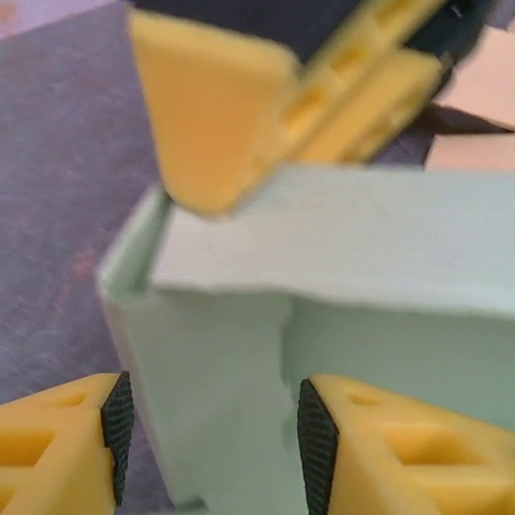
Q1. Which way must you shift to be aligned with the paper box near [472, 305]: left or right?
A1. right

